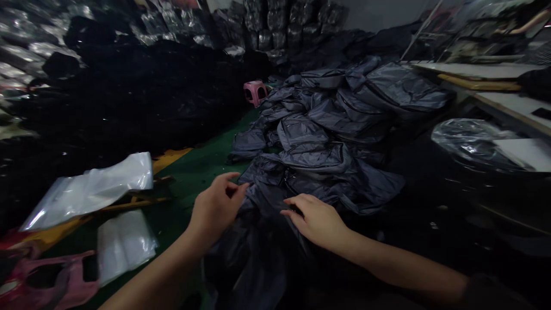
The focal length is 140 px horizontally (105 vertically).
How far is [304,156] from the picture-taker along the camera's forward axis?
3.339 ft

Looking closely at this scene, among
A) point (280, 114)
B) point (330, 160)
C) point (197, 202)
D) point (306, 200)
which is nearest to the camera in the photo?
point (197, 202)

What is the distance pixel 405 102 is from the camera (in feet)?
2.512

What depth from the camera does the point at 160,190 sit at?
1106 millimetres

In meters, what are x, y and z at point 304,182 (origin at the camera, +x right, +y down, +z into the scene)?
(0.179, 0.242, 0.958)

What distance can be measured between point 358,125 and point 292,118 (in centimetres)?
53.0

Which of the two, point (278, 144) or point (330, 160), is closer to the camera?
point (330, 160)

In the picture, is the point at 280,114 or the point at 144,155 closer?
the point at 144,155

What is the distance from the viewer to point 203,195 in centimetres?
21.2

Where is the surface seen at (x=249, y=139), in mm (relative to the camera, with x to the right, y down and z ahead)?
(-321, -248, 1461)

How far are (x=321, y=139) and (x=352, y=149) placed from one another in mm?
239

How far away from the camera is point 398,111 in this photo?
0.779 meters

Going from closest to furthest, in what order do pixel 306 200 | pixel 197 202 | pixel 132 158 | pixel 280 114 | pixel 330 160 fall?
pixel 197 202
pixel 306 200
pixel 330 160
pixel 132 158
pixel 280 114

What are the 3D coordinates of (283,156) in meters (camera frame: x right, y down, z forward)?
(0.030, -0.005, 1.098)

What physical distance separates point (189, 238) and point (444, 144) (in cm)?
86.6

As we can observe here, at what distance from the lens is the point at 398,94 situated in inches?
30.57

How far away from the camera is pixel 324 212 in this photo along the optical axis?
22.6cm

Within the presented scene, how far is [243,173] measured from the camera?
110.5 centimetres

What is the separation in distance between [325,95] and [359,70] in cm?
29.7

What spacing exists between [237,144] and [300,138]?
676 mm

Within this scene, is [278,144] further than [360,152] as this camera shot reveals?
Yes

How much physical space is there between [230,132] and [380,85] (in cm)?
158.9

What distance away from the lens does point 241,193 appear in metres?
0.250
